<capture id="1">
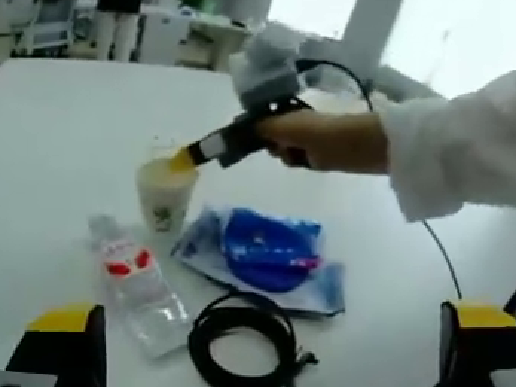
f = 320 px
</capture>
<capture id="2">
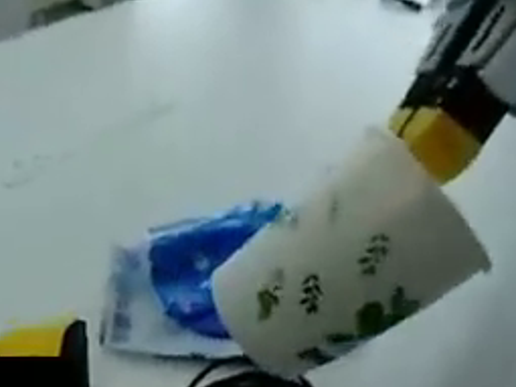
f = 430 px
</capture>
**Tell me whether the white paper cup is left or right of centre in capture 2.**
right

